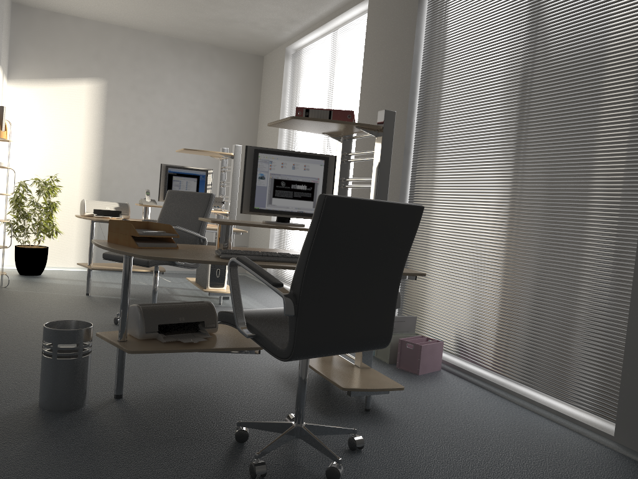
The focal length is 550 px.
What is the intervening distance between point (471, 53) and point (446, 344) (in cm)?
201

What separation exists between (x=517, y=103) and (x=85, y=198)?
524 cm

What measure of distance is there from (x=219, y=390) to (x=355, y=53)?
12.0 feet

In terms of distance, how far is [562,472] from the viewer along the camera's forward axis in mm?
2291

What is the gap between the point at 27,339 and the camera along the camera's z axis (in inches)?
139

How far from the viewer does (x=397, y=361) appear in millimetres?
3650

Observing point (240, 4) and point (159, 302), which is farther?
point (240, 4)

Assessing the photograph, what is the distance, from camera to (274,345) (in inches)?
78.1

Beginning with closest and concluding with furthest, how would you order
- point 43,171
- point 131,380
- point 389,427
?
point 389,427 < point 131,380 < point 43,171

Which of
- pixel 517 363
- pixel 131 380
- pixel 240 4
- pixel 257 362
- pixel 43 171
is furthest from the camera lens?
pixel 43 171

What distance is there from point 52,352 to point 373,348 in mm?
1524

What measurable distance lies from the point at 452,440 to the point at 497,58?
2378 mm

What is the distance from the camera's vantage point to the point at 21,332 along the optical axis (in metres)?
3.71

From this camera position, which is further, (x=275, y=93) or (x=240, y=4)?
(x=275, y=93)

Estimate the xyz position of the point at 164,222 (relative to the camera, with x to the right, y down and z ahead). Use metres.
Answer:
(-1.25, -0.14, 4.48)

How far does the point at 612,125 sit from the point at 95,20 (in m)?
5.95

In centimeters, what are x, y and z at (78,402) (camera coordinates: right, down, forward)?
(-109, 74, 250)

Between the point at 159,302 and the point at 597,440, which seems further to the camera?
the point at 159,302

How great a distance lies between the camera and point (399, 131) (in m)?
4.40

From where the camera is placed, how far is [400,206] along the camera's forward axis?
6.58 feet

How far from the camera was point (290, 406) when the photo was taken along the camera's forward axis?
277 cm

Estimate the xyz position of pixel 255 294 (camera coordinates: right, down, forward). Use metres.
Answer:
(-0.70, 0.61, 6.08)

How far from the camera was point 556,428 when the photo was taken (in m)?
2.80
